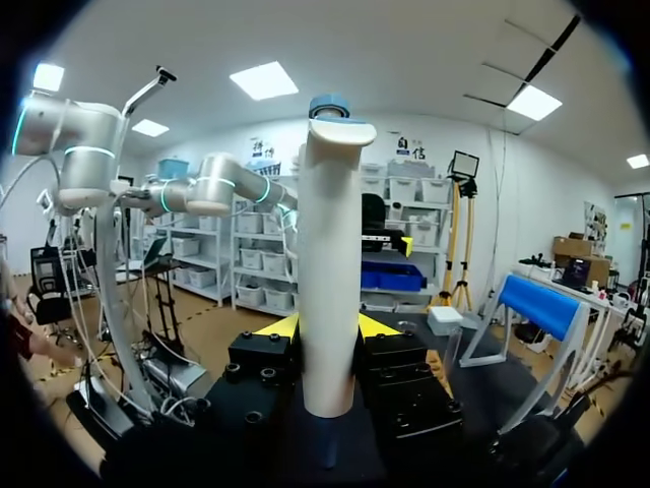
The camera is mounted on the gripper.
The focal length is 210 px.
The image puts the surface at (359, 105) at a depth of two hundred thirty-two centimetres.
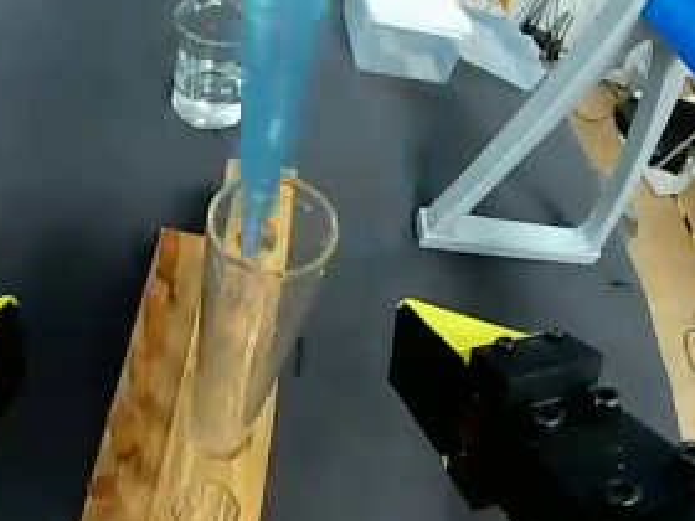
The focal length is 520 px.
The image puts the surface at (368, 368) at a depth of thirty centimetres.
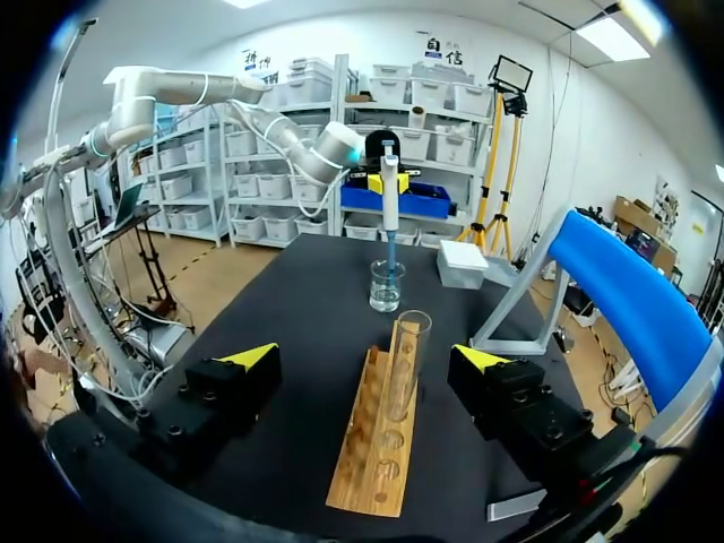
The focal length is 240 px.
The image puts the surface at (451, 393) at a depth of twenty-nine centimetres.
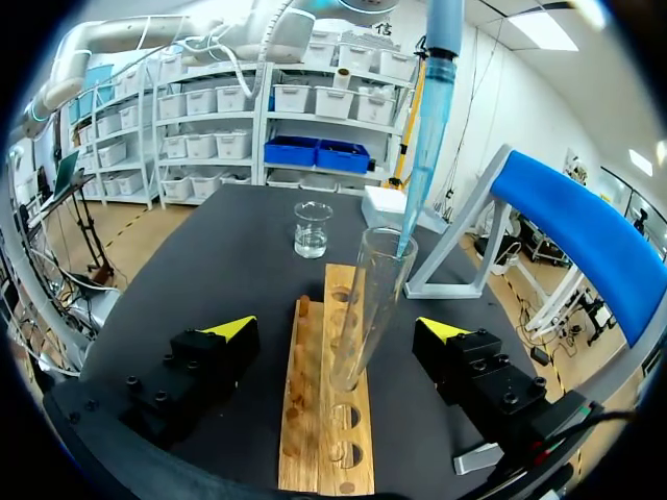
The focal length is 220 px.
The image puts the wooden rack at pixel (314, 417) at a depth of sixteen centimetres.
